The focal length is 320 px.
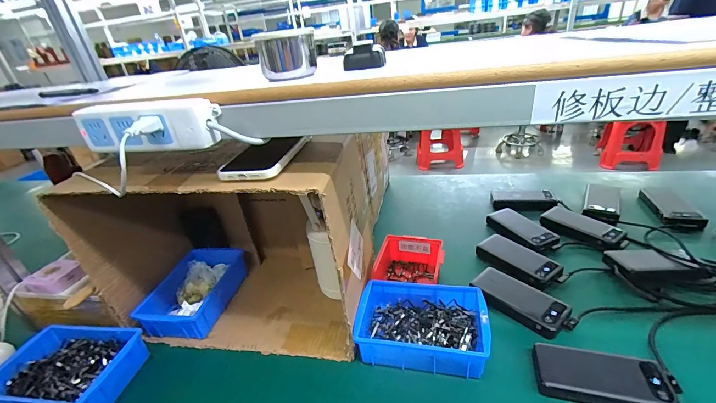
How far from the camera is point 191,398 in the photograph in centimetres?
52.1

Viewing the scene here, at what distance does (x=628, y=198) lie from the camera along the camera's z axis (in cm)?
84.8

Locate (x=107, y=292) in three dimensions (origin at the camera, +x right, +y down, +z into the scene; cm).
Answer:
(-45.1, 16.5, 58.5)

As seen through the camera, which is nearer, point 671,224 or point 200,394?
point 200,394

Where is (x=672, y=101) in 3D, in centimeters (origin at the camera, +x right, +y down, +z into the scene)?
(27.2, -8.6, 28.0)

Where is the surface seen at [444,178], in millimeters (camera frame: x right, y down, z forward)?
(298, -78, 1116)

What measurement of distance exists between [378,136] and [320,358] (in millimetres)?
551

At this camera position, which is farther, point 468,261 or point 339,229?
point 468,261

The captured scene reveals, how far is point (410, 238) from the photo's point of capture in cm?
70.5

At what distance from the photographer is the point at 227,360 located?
1.853ft

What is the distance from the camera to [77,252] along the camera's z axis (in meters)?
0.54

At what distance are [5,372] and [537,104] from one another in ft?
2.85

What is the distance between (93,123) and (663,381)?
787 millimetres

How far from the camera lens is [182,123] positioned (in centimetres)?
35.5

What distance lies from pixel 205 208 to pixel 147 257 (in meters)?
0.14

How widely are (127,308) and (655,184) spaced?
1324 millimetres

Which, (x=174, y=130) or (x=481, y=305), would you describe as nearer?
(x=174, y=130)

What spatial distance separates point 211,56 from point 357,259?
1.26 meters

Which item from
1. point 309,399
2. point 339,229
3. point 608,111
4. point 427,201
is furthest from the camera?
point 427,201

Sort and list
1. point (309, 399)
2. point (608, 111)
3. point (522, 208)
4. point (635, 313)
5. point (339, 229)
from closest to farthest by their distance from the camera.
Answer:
point (608, 111)
point (339, 229)
point (309, 399)
point (635, 313)
point (522, 208)

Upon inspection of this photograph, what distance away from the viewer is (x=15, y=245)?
3.738 feet

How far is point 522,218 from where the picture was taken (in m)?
0.79

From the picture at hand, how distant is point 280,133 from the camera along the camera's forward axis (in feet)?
1.28
